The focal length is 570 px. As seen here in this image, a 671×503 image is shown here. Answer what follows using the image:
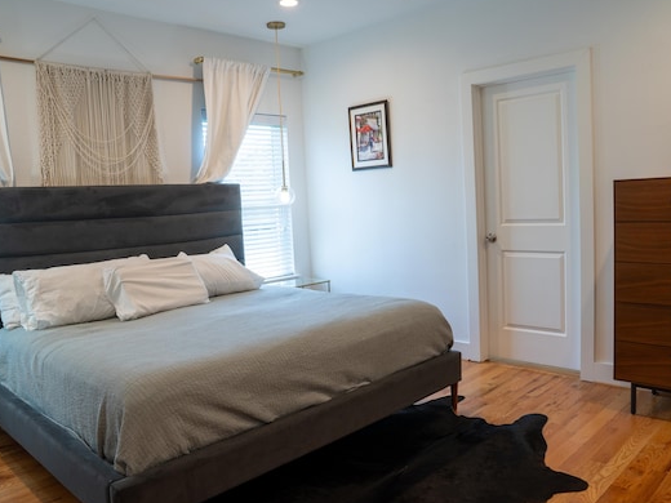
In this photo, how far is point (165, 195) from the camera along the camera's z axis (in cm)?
402

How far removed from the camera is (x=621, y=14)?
10.7ft

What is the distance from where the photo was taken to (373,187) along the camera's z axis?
468cm

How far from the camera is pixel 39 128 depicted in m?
3.62

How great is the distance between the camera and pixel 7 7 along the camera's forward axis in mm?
3545

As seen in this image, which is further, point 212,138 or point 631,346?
point 212,138

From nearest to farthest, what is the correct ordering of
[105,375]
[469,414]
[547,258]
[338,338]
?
1. [105,375]
2. [338,338]
3. [469,414]
4. [547,258]

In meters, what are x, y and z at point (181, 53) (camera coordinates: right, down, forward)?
(-1.15, -1.48, 4.33)

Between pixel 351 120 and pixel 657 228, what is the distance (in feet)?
8.50

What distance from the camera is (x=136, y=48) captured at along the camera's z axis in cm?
411

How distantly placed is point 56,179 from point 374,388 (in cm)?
245

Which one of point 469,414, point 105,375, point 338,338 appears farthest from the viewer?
point 469,414

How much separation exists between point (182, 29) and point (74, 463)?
3.30 m

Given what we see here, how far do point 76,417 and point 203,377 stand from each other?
21.0 inches

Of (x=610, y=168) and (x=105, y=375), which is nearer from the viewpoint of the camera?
(x=105, y=375)

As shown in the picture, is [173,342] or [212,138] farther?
[212,138]

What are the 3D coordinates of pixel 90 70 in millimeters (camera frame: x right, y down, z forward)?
(-1595, -1184, 3804)

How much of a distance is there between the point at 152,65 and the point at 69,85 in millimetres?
667

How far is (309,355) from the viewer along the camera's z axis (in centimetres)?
245

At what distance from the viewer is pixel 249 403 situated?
2.21m

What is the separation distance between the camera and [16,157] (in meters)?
3.59

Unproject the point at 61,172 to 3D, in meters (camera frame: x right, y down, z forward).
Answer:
(-1.74, -0.50, 3.70)

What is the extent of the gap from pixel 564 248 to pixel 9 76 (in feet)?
11.9
